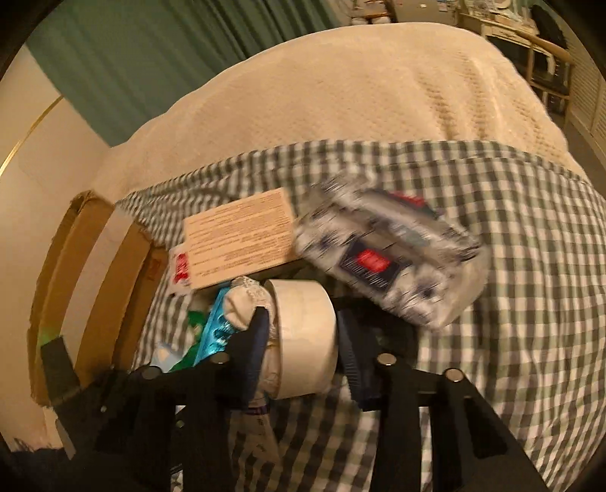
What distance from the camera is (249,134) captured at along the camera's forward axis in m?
0.296

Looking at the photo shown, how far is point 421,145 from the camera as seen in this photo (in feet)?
0.597

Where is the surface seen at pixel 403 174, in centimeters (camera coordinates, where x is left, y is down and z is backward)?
(-9.1, -7.1, -18.3)

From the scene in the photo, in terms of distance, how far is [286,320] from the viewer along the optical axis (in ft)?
0.340

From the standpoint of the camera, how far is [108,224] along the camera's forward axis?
7.45 inches

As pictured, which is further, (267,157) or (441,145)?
(267,157)

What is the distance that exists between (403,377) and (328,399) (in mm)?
99

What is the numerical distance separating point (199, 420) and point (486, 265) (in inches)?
6.28

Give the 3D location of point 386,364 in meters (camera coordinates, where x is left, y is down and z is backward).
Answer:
(-0.031, 0.039, -0.073)

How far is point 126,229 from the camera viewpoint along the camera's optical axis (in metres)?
0.211

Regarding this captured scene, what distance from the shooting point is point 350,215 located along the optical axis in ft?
0.466

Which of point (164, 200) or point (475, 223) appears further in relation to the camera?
point (164, 200)

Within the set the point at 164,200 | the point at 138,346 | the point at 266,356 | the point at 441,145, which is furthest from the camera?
the point at 164,200

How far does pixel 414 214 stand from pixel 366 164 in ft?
0.309

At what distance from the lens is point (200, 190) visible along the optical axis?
30.5 centimetres

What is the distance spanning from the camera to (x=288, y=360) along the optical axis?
10.0 centimetres

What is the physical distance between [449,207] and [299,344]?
0.501 ft

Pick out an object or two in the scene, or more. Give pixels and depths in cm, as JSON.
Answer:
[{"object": "brown box", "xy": [238, 235], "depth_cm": 19.5}, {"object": "black-and-white patterned tissue pack", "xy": [390, 253], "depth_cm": 13.1}, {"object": "cream blanket", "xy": [360, 87], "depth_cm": 23.1}, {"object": "cream cup", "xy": [306, 336], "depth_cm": 10.2}]
